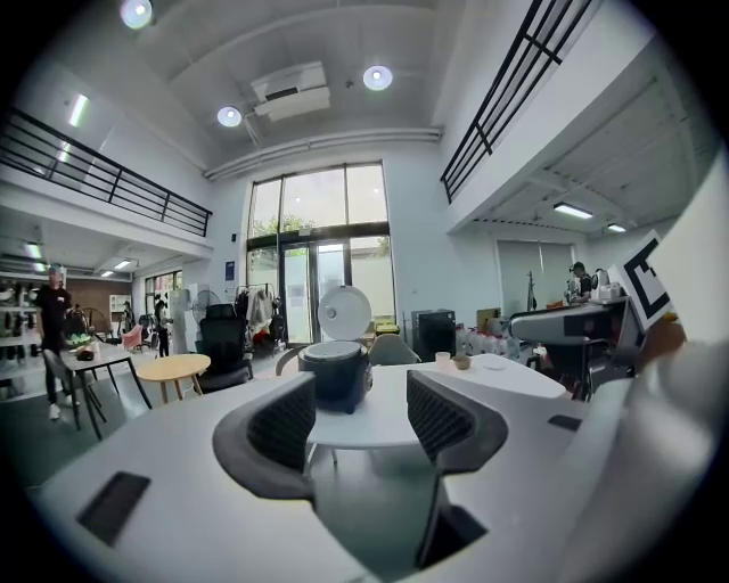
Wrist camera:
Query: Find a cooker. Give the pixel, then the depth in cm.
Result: column 337, row 369, 56 centimetres
